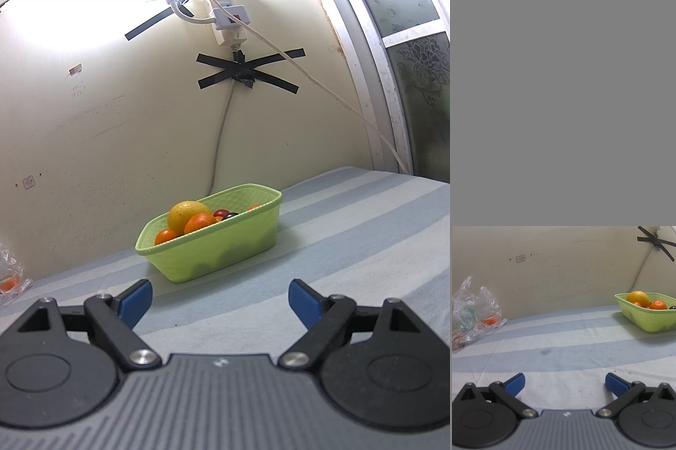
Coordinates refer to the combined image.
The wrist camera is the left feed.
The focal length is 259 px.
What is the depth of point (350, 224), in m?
0.265
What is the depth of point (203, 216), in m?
0.297
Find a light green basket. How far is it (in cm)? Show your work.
Position in the image: (225, 255)
Opposite edges: (146, 259), (280, 207)
Apparent size = √((280 - 146)² + (259 - 207)²) = 144 px
Real size ≈ 14.9 cm
Distance from the camera = focal length × real size / apparent size = 259 × 14.9 / 144 = 26.8 cm
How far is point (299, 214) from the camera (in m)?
0.348
